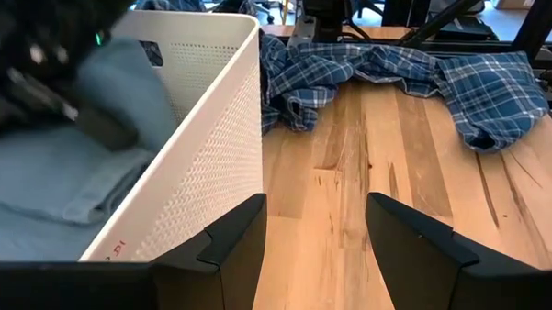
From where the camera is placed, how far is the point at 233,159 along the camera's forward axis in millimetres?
201

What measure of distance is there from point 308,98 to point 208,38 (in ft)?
0.885

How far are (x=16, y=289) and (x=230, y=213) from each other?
0.053 metres

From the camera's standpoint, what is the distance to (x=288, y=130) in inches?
19.82

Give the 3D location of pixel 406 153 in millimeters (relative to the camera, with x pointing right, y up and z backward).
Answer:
(198, 2, -445)

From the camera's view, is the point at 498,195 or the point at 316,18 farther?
the point at 316,18

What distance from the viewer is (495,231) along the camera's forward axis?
0.343 meters

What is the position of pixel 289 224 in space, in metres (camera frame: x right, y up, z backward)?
(0.017, -0.088, -0.376)

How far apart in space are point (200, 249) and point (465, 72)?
0.563 metres

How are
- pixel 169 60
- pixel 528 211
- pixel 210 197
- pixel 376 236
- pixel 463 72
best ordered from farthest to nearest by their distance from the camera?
pixel 463 72
pixel 528 211
pixel 169 60
pixel 210 197
pixel 376 236

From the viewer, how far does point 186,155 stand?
14.1cm

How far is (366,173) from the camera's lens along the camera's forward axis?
16.74 inches

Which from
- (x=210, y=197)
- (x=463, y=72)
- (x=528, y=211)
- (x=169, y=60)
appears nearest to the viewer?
(x=210, y=197)

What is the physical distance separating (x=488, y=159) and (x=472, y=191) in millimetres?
73

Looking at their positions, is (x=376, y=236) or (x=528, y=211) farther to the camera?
(x=528, y=211)

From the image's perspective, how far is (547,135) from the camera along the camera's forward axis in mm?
444

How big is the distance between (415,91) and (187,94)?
0.434 m

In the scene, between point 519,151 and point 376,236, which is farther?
point 519,151

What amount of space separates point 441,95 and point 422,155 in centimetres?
16.9

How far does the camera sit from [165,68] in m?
0.260

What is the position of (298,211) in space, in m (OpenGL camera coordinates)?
(0.029, -0.074, -0.389)

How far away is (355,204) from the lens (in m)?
0.389

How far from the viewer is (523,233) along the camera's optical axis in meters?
0.338
